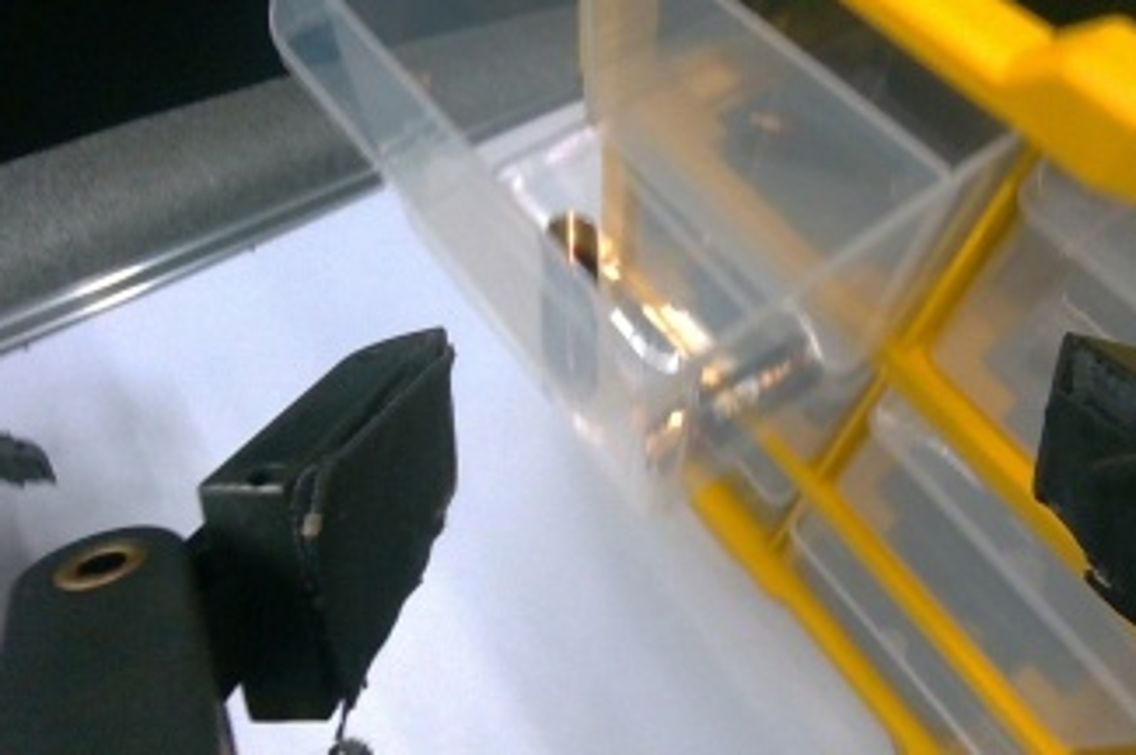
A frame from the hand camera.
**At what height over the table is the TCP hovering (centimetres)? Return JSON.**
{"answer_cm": 29}

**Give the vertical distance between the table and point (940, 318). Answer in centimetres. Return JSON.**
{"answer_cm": 23}

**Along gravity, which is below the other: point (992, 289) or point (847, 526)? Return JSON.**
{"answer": "point (847, 526)"}

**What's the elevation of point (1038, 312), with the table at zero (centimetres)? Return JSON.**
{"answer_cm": 26}

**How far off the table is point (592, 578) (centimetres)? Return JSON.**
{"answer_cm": 0}

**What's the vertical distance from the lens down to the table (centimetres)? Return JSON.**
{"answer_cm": 39}

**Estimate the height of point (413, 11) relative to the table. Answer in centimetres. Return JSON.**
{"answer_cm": 28}

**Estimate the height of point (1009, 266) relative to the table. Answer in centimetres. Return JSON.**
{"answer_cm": 26}

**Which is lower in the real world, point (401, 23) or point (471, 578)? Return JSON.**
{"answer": "point (471, 578)"}

